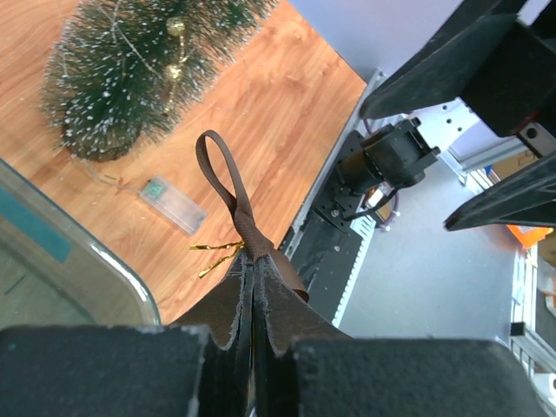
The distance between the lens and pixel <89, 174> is 39.8 centimetres.
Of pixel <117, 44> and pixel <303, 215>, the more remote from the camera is pixel <303, 215>.
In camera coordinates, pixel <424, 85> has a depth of 20.4 centimetres.
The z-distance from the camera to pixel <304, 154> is 59.7 centimetres.
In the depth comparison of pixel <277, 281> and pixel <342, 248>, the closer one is pixel <277, 281>.
